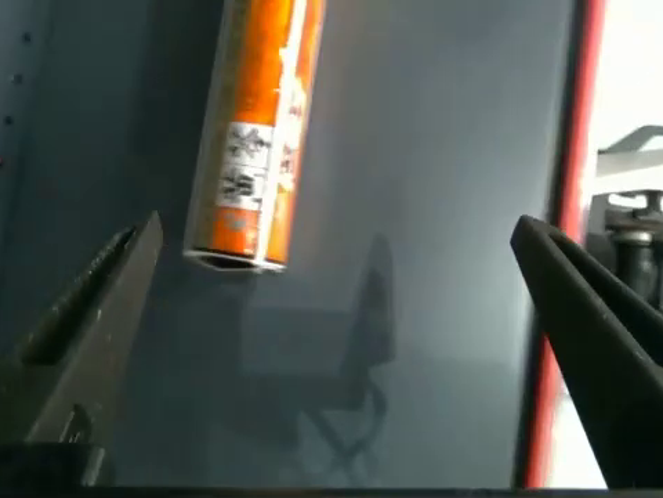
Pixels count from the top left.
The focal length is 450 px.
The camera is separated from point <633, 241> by 37.1 inches.
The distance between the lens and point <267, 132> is 7.5 inches.
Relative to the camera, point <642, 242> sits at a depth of 37.0 inches.
